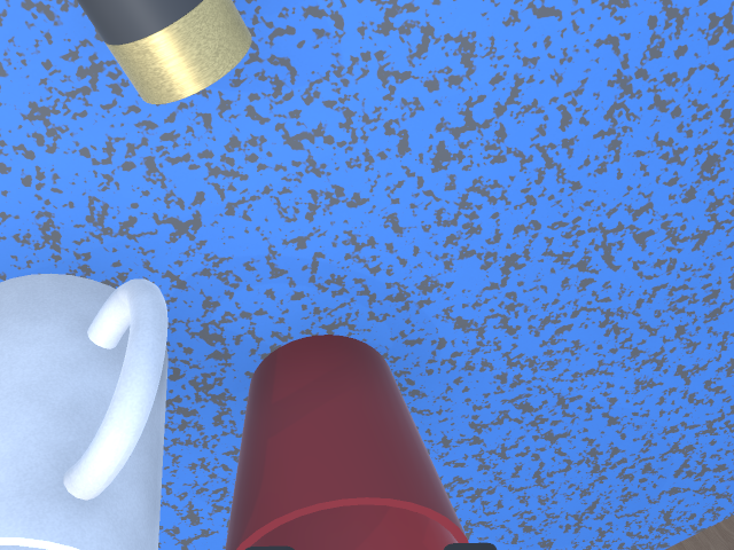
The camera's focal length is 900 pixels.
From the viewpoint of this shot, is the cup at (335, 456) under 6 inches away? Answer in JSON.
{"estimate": false}

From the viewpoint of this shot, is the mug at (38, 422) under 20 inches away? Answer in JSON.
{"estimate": true}

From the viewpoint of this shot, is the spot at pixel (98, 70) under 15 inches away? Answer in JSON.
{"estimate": true}

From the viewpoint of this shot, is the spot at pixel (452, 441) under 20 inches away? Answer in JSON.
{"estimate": true}

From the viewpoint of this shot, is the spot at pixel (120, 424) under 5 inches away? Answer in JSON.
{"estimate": false}

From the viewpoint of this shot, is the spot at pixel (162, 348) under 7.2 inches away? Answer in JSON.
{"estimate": false}

